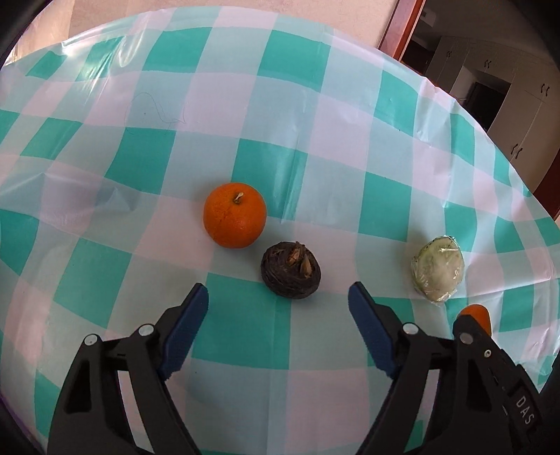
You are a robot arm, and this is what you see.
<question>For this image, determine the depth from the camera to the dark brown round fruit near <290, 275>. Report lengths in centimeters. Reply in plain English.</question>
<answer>12.7 centimetres or so.</answer>
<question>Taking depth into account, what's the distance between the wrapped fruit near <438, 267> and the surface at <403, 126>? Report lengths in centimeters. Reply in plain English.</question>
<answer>Roughly 14.3 centimetres in a straight line.</answer>
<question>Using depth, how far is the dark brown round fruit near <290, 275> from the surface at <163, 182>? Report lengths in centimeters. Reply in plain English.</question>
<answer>Somewhere around 12.6 centimetres.</answer>
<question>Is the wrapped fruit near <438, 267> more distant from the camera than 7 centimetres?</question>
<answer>yes</answer>
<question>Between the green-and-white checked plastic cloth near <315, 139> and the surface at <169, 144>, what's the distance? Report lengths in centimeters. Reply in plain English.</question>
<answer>12.2 centimetres</answer>
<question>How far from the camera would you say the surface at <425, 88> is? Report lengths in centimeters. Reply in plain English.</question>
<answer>Roughly 16.4 centimetres from the viewpoint.</answer>
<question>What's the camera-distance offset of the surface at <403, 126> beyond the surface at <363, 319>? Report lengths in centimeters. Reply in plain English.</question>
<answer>8.7 centimetres, approximately.</answer>
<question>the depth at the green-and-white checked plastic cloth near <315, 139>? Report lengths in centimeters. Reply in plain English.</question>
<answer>Depth: 16.6 centimetres.</answer>
